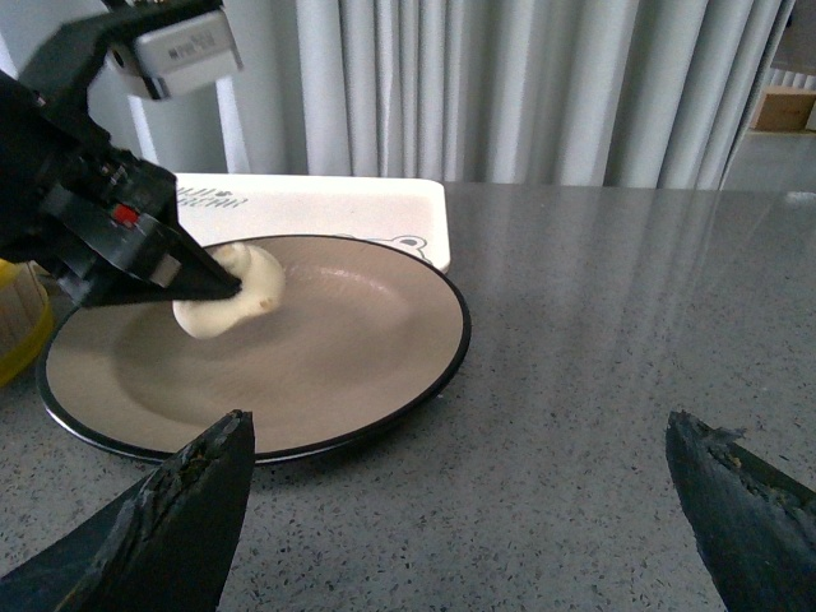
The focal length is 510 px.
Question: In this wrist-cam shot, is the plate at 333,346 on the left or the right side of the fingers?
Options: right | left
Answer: left

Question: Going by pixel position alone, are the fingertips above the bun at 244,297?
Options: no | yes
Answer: no

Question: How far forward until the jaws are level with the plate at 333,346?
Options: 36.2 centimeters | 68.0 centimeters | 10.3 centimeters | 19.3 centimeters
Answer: 19.3 centimeters

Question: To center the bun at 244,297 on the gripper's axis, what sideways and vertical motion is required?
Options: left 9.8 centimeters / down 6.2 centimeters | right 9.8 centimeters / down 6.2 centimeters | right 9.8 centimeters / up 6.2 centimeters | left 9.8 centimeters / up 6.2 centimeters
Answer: left 9.8 centimeters / down 6.2 centimeters

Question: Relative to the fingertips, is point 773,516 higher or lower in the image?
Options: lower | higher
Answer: lower

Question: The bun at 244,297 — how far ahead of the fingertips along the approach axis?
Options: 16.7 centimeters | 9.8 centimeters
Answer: 16.7 centimeters

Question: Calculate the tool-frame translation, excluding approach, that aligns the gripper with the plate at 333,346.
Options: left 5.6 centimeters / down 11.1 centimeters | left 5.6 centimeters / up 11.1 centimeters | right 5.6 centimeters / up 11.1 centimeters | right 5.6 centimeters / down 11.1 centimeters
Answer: left 5.6 centimeters / down 11.1 centimeters

